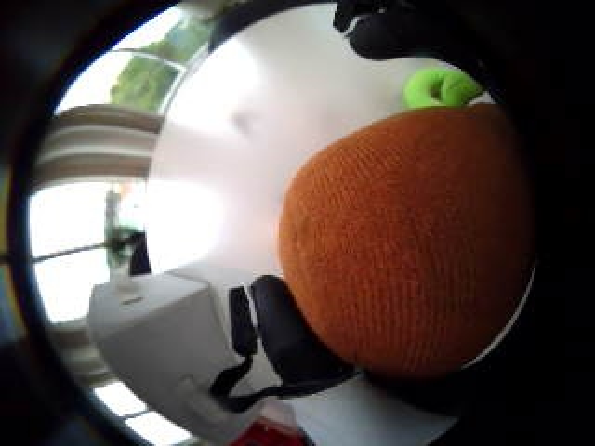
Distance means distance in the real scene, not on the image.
Straight-line distance, the point at <294, 136> to the point at <279, 118>: 2.0 cm.
The camera sees the point at <283, 175> at a depth of 9.6 cm.
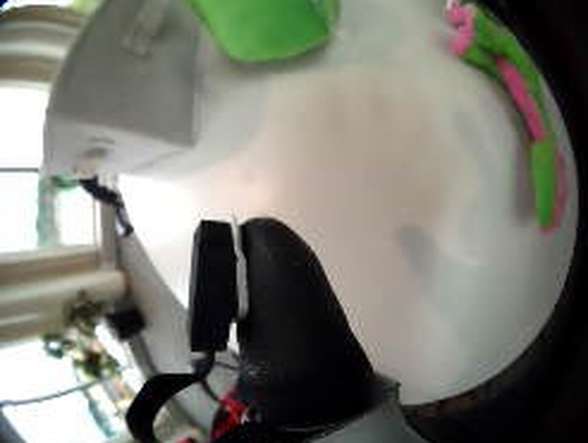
Straight-line distance, the point at <357, 245> to the point at <343, 228>: 1.7 cm.
The camera sees the point at <378, 252> at a depth of 14.8 cm.
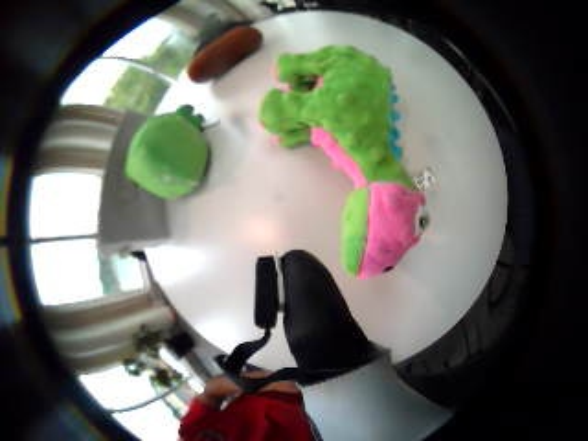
Straight-line distance, the point at <313, 173> to the point at <313, 232>: 6.3 cm.
The camera sees the point at <340, 206> at a depth of 13.2 cm.
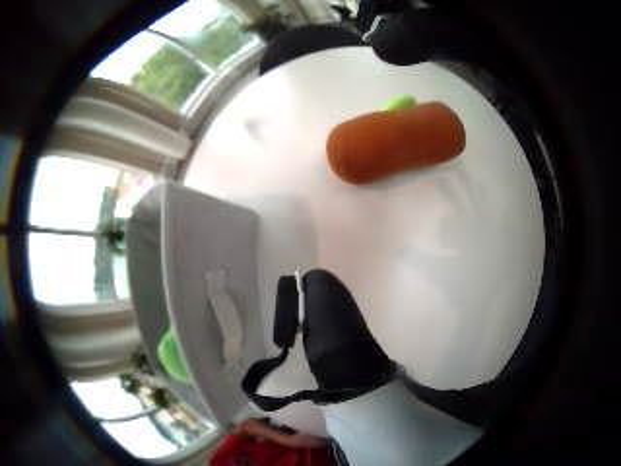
Straight-line distance, the point at <235, 160> to the point at <350, 214>: 22.4 cm.
The camera sees the point at <392, 228> at a depth of 16.0 cm.
